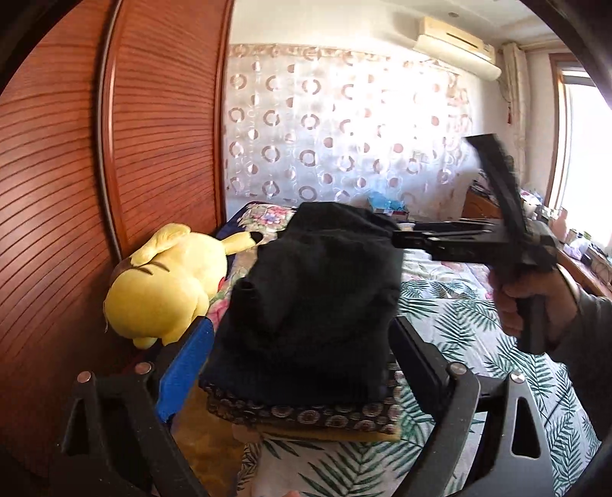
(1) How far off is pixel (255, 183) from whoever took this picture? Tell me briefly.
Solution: Roughly 1.90 metres.
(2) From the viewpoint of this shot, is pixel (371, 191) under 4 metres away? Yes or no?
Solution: Yes
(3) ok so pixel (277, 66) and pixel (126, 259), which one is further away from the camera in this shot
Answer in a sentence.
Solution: Pixel (277, 66), it's more distant.
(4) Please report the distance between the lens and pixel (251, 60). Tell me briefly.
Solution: 1.42 metres.
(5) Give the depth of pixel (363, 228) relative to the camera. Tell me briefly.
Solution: 0.28 metres, roughly.
